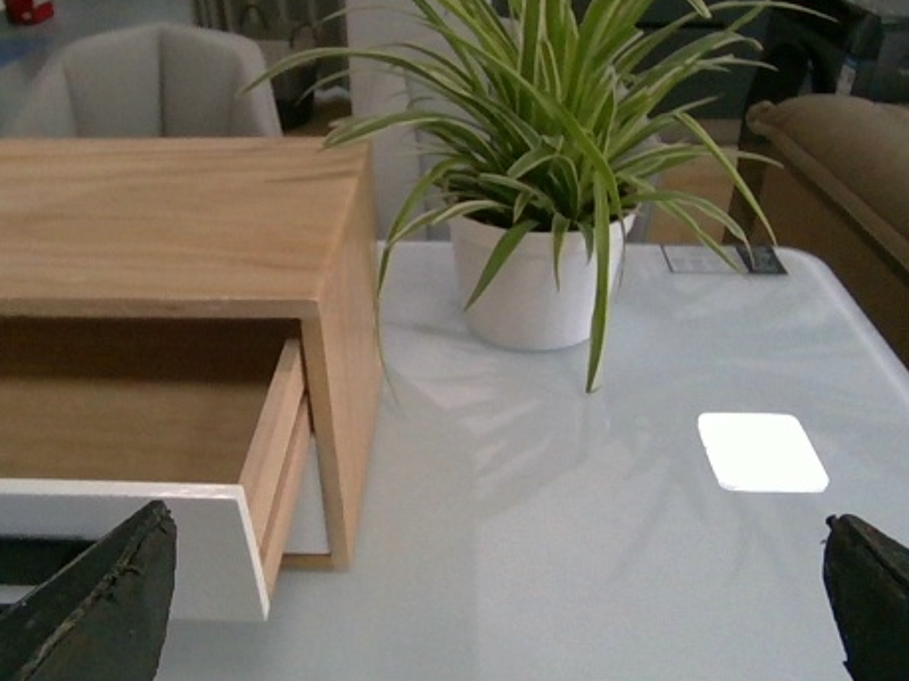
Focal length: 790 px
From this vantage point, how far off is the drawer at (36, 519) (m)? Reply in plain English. The camera is separated from the drawer at (36, 519) by 0.321 m.
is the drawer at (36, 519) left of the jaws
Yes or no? yes
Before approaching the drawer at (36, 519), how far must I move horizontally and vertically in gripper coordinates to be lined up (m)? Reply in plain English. To line the gripper up with the drawer at (36, 519) in its own frame, it should move 0.171 m left and 0.147 m down.
